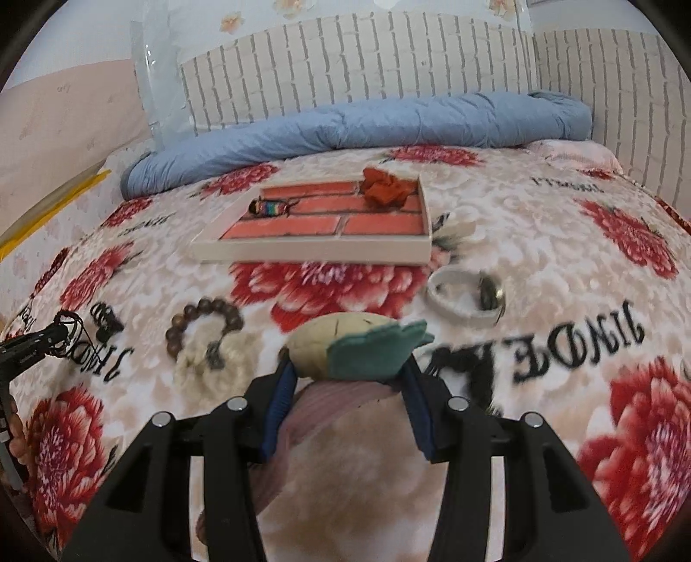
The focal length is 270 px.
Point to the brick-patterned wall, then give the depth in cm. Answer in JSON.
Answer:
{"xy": [346, 65], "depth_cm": 90.9}

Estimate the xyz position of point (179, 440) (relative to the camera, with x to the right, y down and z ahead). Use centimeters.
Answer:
(-5.2, 4.9, 6.0)

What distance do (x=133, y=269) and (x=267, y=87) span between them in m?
1.079

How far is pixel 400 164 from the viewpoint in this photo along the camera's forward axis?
23.25 inches

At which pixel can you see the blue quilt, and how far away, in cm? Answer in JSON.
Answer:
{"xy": [367, 126], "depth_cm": 74.0}

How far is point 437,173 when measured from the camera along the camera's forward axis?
0.506 metres

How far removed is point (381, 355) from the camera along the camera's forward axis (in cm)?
9.2

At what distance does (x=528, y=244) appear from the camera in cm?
29.1

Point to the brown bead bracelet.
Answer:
(203, 320)

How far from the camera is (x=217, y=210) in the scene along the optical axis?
514 mm

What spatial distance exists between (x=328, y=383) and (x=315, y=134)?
0.848 metres

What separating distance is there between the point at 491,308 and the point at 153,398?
32.8cm

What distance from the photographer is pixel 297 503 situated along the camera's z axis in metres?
0.117

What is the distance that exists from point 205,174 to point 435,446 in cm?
102.5

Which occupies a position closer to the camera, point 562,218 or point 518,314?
point 518,314

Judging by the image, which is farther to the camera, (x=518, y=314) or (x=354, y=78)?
(x=354, y=78)

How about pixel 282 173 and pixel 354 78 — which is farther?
pixel 354 78

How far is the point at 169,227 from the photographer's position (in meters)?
0.511

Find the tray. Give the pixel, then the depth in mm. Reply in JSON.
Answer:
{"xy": [320, 253], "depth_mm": 306}

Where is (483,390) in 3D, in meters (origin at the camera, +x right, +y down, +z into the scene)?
(0.101, 0.078, 0.166)

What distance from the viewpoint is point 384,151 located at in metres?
0.736
